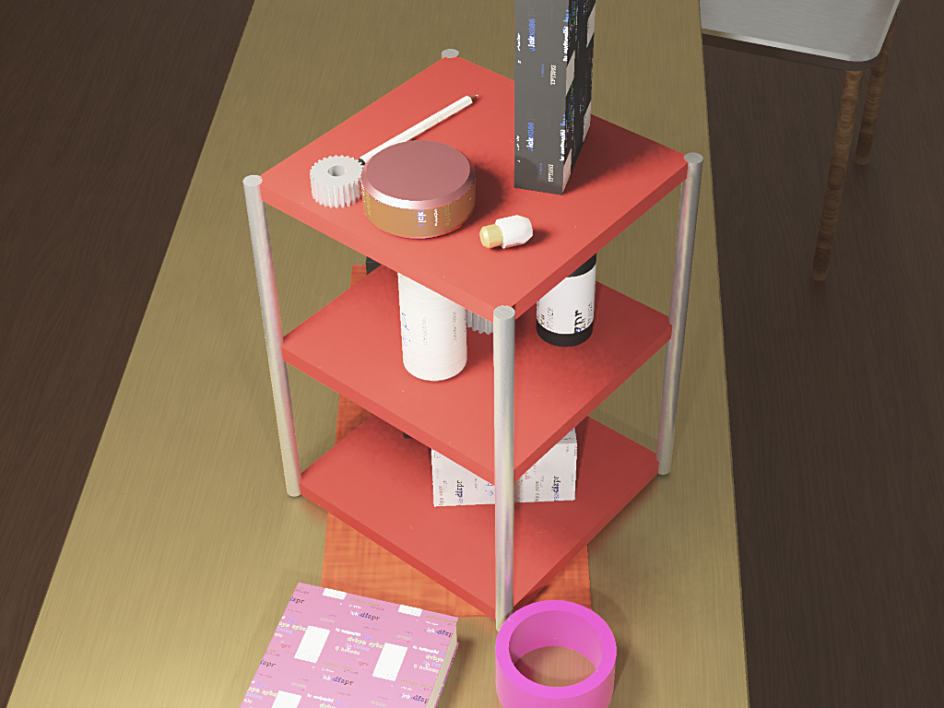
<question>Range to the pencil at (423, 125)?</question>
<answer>about 4 feet</answer>
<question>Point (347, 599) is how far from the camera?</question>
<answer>about 4 feet</answer>
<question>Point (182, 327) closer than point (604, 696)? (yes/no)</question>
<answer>no</answer>
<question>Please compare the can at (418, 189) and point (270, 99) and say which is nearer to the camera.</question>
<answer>the can at (418, 189)</answer>
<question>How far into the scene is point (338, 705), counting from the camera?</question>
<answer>about 4 feet</answer>
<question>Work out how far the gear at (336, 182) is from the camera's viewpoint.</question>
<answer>about 4 feet</answer>
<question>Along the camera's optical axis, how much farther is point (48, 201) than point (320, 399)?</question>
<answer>about 5 feet</answer>
